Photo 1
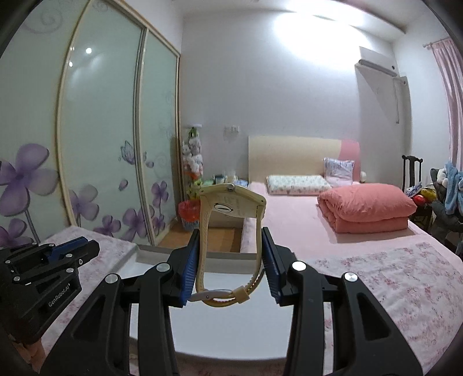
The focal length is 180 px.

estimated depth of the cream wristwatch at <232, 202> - 12 centimeters.
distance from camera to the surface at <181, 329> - 18 centimeters.
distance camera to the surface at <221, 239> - 176 centimeters.
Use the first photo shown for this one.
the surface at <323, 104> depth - 183 centimeters.
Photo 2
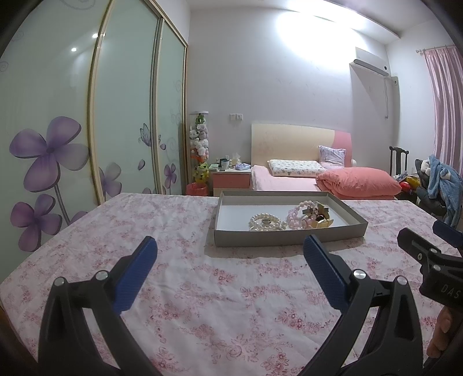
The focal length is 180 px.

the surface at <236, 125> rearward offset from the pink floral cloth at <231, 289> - 199 centimeters.
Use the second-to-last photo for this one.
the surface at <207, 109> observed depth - 204 centimeters.
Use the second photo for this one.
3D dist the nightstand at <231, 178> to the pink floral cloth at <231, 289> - 186 centimeters.
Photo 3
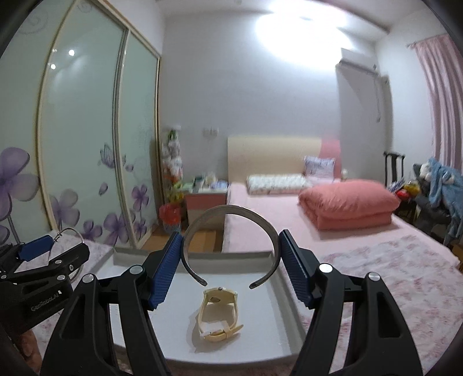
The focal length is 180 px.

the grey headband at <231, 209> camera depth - 13 centimeters.
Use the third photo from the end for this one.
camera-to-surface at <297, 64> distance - 175 centimeters.
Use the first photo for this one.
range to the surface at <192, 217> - 190 centimeters.
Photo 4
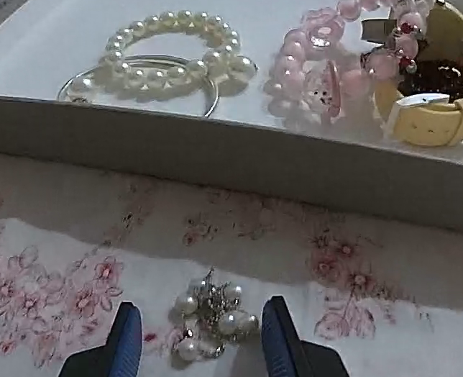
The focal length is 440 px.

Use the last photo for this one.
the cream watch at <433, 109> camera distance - 16 centimeters.
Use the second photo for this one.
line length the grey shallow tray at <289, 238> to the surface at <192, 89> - 236 centimeters.
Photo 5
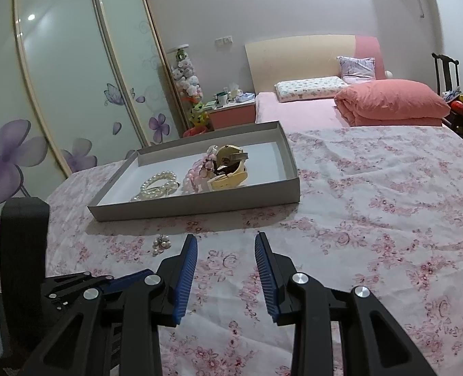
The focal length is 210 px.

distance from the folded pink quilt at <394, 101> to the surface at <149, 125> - 180 centimeters.
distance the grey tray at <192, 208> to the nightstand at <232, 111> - 177 centimeters.
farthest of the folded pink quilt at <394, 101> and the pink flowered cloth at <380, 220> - The folded pink quilt.
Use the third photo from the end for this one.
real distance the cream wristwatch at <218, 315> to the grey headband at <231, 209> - 17 centimeters.
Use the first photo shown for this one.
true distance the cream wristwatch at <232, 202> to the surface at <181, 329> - 20 centimeters.
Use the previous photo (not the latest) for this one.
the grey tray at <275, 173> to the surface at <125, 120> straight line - 5 centimeters.
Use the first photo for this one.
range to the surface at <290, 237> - 98 centimeters.
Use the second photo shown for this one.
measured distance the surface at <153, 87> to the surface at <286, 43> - 193 centimeters.
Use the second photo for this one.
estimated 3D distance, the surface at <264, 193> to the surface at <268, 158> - 182 centimeters.
